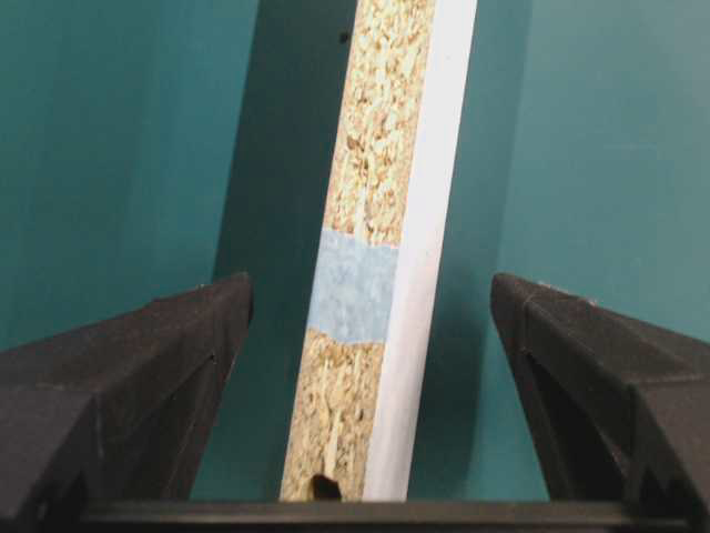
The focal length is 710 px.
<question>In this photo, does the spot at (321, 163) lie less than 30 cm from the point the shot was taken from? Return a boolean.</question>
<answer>True</answer>
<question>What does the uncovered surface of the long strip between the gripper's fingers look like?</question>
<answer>It has a speckled tan and brown texture, like pressed wood chips.</answer>
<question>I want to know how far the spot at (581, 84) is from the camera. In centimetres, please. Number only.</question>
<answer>17.5</answer>
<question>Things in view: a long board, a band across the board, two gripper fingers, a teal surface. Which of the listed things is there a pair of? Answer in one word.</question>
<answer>Fingers</answer>
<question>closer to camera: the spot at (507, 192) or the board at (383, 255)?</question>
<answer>board at (383, 255)</answer>
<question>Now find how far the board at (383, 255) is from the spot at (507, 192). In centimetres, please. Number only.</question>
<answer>5.8</answer>
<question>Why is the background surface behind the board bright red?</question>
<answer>The background surface isn't red; it is a dark teal color.</answer>
